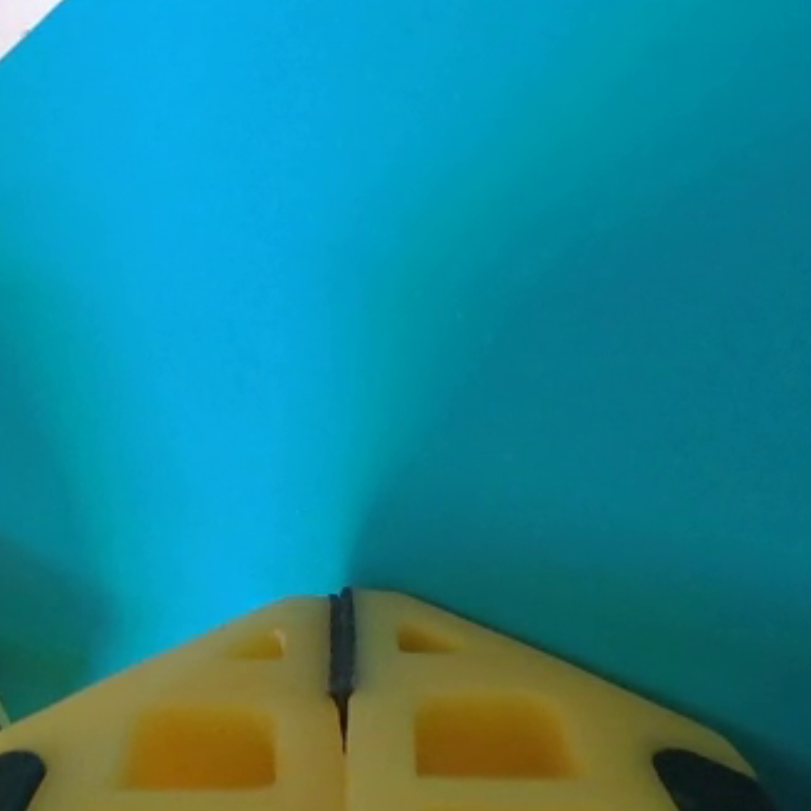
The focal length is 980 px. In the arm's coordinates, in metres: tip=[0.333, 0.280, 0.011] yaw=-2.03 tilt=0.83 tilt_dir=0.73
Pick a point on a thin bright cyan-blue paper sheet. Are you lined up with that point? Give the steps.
Thin bright cyan-blue paper sheet: pixel (481, 223)
Spot straight below the gripper: (361, 639)
Offset right in the image ≈ 0.015 m
Offset up in the image ≈ 0.042 m
Image right, in the arm's axes = (cos(yaw), sin(yaw)) = (cos(-2.03), sin(-2.03)) = (-0.443, -0.896)
Image up, in the arm's axes = (-sin(yaw), cos(yaw)) = (0.896, -0.443)
Move = offset right · image right + offset up · image up = 0.015 · (-0.443, -0.896) + 0.042 · (0.896, -0.443) = (0.031, -0.032) m
Goal = tip + move = (0.333, 0.280) + (0.031, -0.032) = (0.364, 0.248) m
Length of the move = √(0.031² + (-0.032)²) = 0.045 m
Lined up (within 0.02 m)? 0.045 ≥ 0.02, so no
